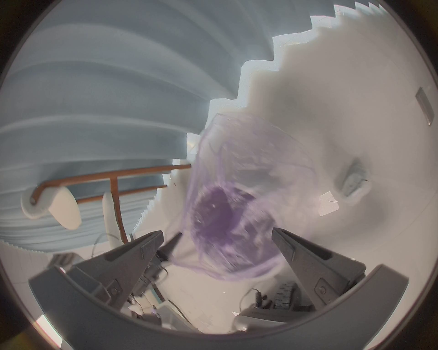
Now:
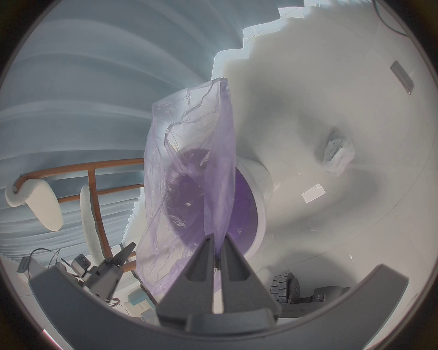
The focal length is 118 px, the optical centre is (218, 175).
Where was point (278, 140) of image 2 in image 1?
[301, 164]
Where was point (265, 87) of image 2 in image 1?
[293, 107]
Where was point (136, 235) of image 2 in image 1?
[149, 230]
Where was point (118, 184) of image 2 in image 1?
[137, 186]
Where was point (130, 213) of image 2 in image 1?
[144, 208]
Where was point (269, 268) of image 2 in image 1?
[276, 277]
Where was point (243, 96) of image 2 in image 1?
[270, 113]
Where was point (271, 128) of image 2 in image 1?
[296, 151]
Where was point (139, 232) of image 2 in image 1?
[151, 228]
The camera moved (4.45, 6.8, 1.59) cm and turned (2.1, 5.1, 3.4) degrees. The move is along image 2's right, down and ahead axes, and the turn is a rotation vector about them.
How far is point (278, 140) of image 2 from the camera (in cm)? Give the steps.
In image 1: (301, 164)
Lens distortion: too large to triangulate
Depth ≈ 32.0 cm
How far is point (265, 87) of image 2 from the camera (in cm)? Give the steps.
In image 1: (293, 107)
Lens distortion: too large to triangulate
Depth ≈ 31.1 cm
